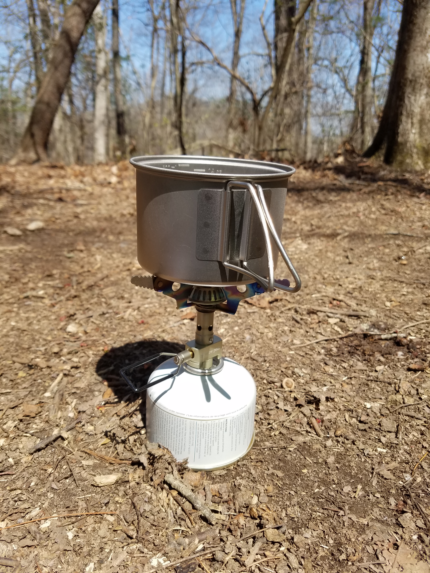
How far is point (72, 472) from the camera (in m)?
0.325
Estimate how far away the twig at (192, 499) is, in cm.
29.4
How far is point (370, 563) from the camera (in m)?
0.258
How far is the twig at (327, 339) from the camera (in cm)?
54.0
